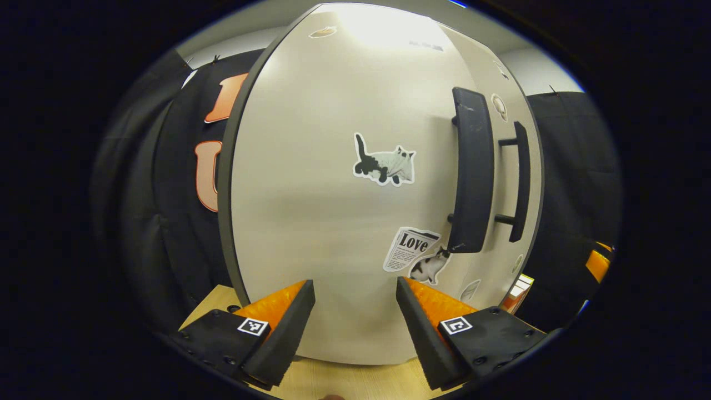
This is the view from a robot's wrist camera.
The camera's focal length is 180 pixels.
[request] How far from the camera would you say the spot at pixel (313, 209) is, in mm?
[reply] The spot at pixel (313, 209) has a depth from the camera of 150mm.
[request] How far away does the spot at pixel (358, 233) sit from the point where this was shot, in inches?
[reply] The camera sees the spot at pixel (358, 233) at a depth of 6.0in.
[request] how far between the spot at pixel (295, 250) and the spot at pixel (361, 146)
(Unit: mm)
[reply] Measured point to point, the spot at pixel (295, 250) and the spot at pixel (361, 146) are 122mm apart.
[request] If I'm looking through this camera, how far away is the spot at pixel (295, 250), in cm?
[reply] The distance from the camera to the spot at pixel (295, 250) is 15.4cm.
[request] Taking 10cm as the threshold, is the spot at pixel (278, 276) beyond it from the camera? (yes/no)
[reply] yes
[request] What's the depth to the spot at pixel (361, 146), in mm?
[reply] From where the picture was taken, the spot at pixel (361, 146) is about 144mm away.
